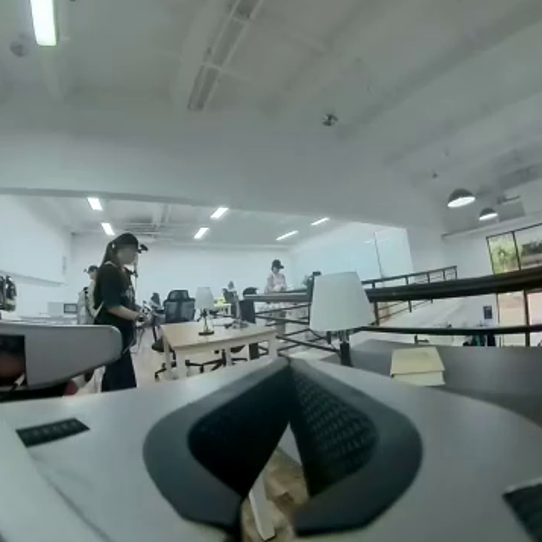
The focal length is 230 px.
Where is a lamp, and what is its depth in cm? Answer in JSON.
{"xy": [340, 302], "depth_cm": 66.2}
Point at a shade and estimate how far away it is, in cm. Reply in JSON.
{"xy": [205, 299], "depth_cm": 181.5}
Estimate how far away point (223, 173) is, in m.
2.784
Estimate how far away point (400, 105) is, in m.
3.088
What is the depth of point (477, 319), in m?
5.463
